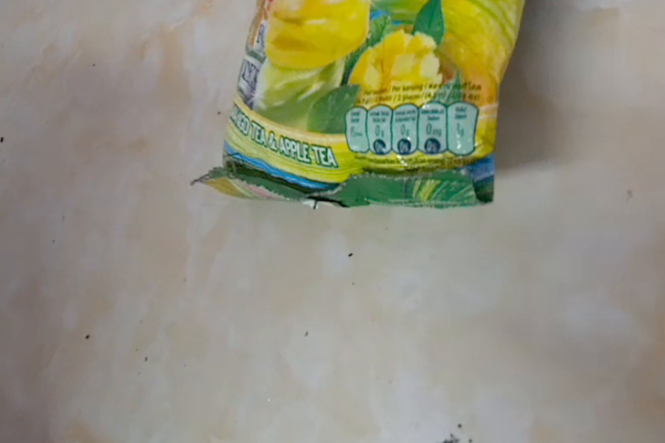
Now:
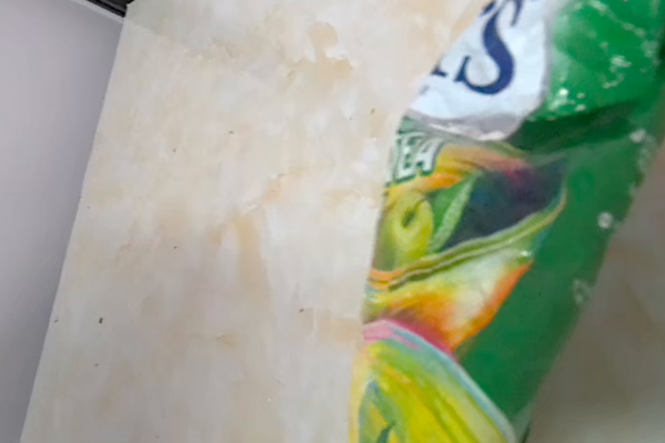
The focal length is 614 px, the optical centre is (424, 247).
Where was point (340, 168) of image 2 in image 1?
out of view
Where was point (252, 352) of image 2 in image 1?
[163, 153]
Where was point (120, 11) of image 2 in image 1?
out of view
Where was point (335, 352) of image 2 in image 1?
hidden
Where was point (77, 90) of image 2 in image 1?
out of view
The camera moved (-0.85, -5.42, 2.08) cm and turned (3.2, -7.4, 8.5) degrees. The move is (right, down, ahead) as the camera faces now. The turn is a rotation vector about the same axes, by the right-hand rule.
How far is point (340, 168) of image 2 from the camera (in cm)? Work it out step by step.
Same point in image 1: out of view, so can't triangulate
Depth by eye ≈ 26.4 cm
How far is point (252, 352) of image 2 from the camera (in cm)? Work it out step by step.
Same point in image 1: (163, 153)
Lens distortion: small, but non-square pixels can throw off triangulation
Depth by eye ≈ 28.3 cm
